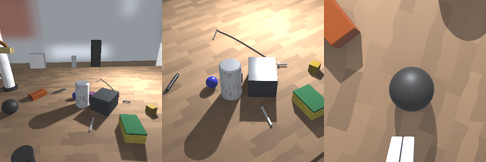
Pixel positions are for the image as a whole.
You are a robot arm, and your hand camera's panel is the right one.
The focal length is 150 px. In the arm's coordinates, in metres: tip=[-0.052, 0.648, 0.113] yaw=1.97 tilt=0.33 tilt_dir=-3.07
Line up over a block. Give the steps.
Block: at (333, 23)
Where the gripper would land: (403, 105)
Error right in the picture ≈ -0.096 m
Error up in the picture ≈ 0.109 m
Picture right, in the arm's axes = (cos(yaw), sin(yaw)) = (cos(1.97), sin(1.97)) = (-0.389, 0.921)
Picture up, in the arm's axes = (-sin(yaw), cos(yaw)) = (-0.921, -0.389)
Move = error right × picture right + error up × picture up = -0.096 × (-0.389, 0.921) + 0.109 × (-0.921, -0.389) = (-0.063, -0.131) m
New position = tip + move = (-0.052, 0.648) + (-0.063, -0.131) = (-0.115, 0.517) m
Length of the move = √((-0.063)² + (-0.131)²) = 0.145 m
Already lined up (within 0.02 m)? 0.145 ≥ 0.02, so no
